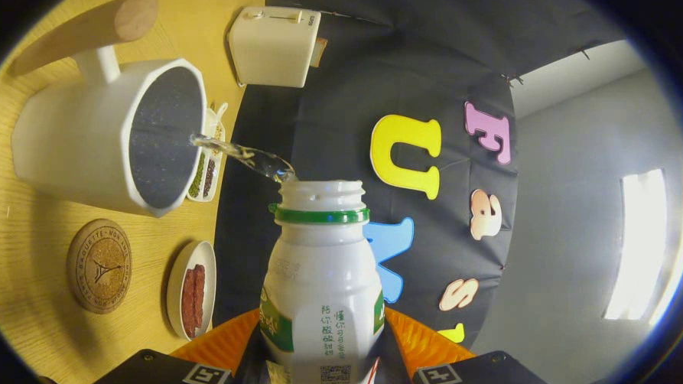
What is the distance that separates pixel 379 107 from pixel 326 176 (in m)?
0.377

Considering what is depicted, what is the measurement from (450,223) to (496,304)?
3.016 ft

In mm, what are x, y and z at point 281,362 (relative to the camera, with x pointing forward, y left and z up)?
(87, 26, -89)

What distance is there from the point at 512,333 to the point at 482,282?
0.849m

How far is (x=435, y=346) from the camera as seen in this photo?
0.085 meters

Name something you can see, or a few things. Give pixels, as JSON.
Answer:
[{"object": "wooden handle", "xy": [87, 33]}]

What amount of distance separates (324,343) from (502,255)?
1.286 meters

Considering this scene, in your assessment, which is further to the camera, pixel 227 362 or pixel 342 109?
pixel 342 109

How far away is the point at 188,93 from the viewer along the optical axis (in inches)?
4.20

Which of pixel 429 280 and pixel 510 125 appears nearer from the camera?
pixel 429 280

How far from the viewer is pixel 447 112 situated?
101.1 centimetres

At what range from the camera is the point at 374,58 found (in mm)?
920

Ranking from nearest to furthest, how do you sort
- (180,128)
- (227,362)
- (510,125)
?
(227,362)
(180,128)
(510,125)

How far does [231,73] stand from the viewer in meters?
0.444

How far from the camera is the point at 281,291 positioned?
0.301ft

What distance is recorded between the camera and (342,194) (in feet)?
0.323

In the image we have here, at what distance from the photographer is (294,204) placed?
97 millimetres

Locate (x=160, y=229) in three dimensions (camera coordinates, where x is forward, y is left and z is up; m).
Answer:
(0.257, 0.232, -0.051)
